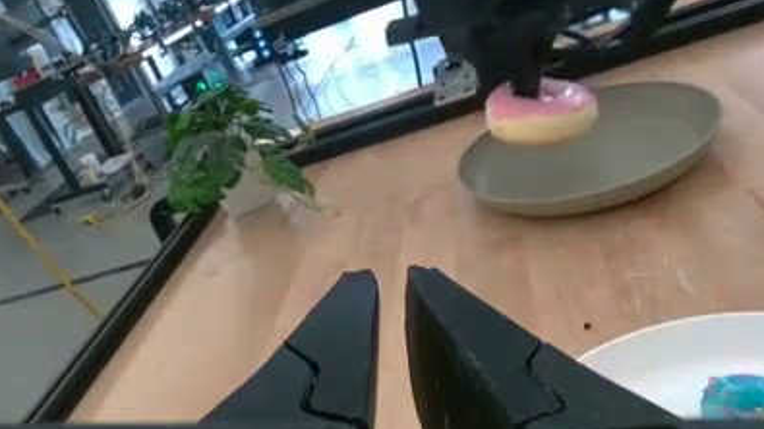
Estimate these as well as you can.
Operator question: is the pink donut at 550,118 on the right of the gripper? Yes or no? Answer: Yes.
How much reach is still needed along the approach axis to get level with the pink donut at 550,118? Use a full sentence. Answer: Along where the gripper points, the separation between its tips and the pink donut at 550,118 is 34 cm.
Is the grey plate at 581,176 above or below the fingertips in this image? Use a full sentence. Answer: In the image, the grey plate at 581,176 is above the fingertips.
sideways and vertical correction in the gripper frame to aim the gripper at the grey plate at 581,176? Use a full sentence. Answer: In the tool frame, pointing the fingers straight at the grey plate at 581,176 calls for a shift of 18 cm to the right and 11 cm down.
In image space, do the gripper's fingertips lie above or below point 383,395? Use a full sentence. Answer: In the shot, the gripper's fingertips are above point 383,395.
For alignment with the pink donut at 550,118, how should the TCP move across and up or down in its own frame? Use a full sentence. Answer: The in-plane displacement from the gripper axis to the pink donut at 550,118 amounts to 15 cm to the right and 6 cm down.
